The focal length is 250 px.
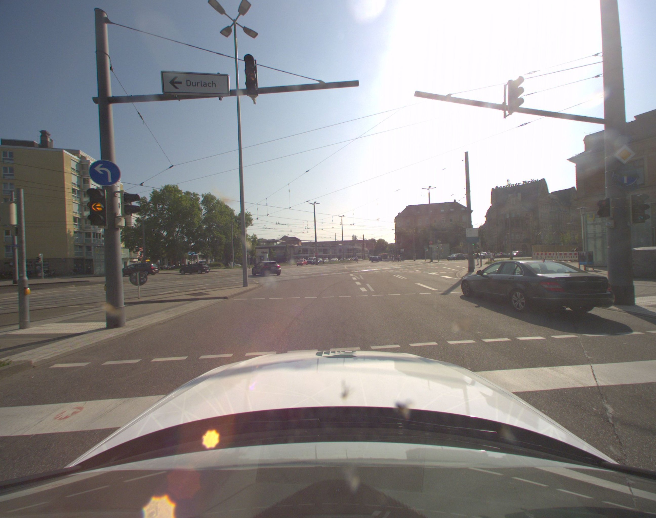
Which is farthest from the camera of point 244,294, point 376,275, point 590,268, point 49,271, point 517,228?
point 517,228

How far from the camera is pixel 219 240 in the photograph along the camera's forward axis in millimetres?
61426

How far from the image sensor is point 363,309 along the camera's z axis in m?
7.15

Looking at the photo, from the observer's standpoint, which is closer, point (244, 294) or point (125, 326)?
point (125, 326)

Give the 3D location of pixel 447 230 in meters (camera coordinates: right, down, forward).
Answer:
(35.46, -8.18, 75.90)

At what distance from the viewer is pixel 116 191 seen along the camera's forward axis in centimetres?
582

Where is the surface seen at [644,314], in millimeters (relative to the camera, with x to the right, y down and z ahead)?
(7718, 1398, 6070)

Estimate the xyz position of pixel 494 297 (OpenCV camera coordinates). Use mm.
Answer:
(5163, 1247, 7817)

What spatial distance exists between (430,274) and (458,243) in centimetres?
6635

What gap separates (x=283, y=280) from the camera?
17106 millimetres

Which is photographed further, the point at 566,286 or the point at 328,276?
the point at 328,276

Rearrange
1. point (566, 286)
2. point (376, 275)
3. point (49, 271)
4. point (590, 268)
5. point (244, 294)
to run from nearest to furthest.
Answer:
point (566, 286) → point (590, 268) → point (244, 294) → point (376, 275) → point (49, 271)

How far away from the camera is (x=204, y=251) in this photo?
2080 inches

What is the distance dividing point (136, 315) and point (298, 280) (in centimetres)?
1063

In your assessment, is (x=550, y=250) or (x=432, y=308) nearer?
(x=432, y=308)

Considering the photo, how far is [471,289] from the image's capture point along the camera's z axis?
920 centimetres

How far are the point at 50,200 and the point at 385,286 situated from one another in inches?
2481

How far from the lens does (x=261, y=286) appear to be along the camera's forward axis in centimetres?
1368

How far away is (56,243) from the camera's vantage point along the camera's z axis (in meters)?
44.4

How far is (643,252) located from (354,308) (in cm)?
1467

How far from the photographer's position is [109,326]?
18.7ft

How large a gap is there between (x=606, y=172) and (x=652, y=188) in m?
24.7

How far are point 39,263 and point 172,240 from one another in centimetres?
2057
